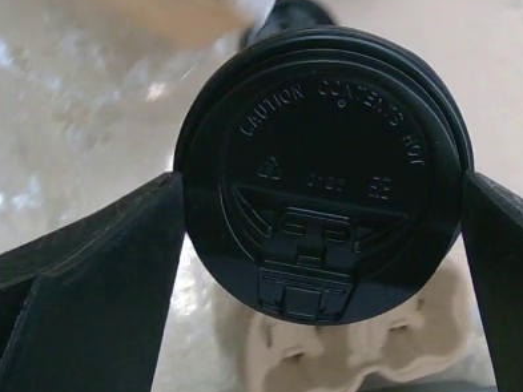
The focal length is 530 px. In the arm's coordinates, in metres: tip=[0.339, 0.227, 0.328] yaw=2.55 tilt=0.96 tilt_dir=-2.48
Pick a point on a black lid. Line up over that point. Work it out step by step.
Black lid: pixel (325, 149)
Going straight down, the gripper lands at: (318, 182)
Error right in the image ≈ 0.001 m
Error up in the image ≈ 0.009 m
Image right, in the arm's axes = (cos(yaw), sin(yaw)) = (cos(2.55), sin(2.55)) = (-0.830, 0.558)
Image up, in the arm's axes = (-sin(yaw), cos(yaw)) = (-0.558, -0.830)
Move = error right × image right + error up × image up = 0.001 × (-0.830, 0.558) + 0.009 × (-0.558, -0.830) = (-0.006, -0.007) m
Goal = tip + move = (0.339, 0.227) + (-0.006, -0.007) = (0.333, 0.220) m
Length of the move = √((-0.006)² + (-0.007)²) = 0.009 m
Already lined up (within 0.02 m)? 0.009 < 0.02, so yes
